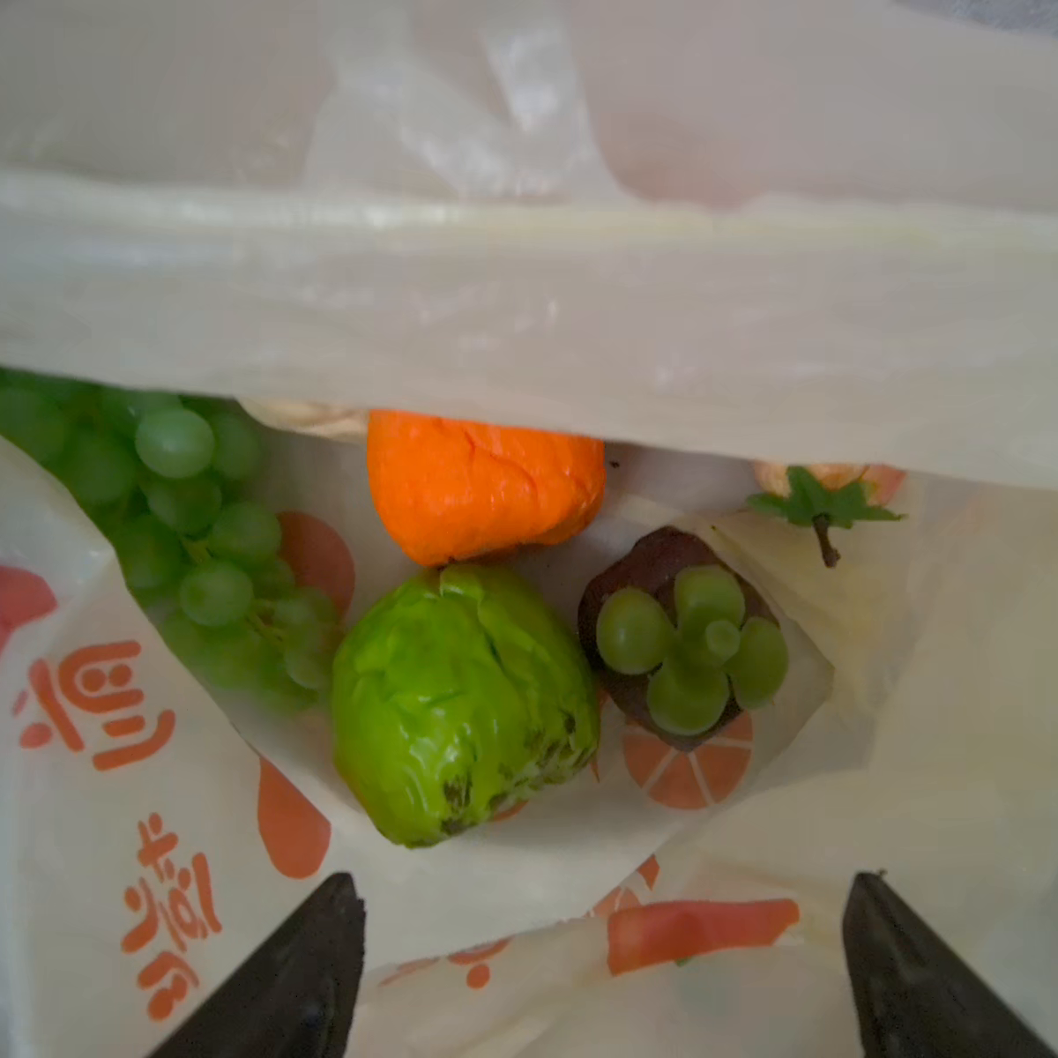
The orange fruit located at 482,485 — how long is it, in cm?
roughly 6.0 cm
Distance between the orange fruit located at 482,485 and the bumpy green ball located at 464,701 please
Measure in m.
roughly 0.049 m
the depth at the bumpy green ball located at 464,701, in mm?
roughly 139 mm
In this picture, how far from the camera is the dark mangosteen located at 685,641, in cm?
roughly 15.3 cm
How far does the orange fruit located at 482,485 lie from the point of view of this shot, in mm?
roughly 149 mm
